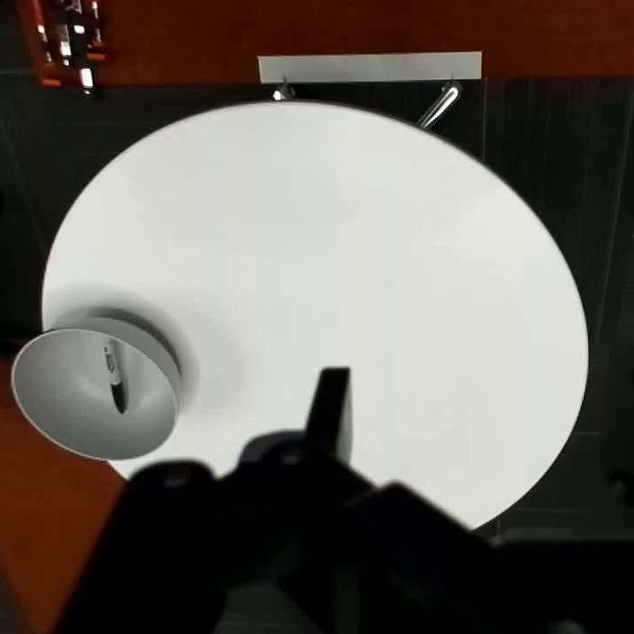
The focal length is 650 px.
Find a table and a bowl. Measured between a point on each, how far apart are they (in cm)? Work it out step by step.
Table: pixel (327, 255), depth: about 65.4 cm
Bowl: pixel (68, 392), depth: about 74.2 cm
Offset in the image plane: about 34.1 cm
Depth offset = 74.2 - 65.4 = 8.8 cm
Total distance = sqrt(offset in the image plane^2 + depth offset^2) = sqrt(34.1^2 + 8.8^2) = 35.2 cm
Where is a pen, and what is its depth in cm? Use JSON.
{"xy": [115, 379], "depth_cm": 73.5}
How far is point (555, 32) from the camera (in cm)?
114.7
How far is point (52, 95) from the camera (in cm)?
125.2
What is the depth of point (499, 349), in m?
0.71
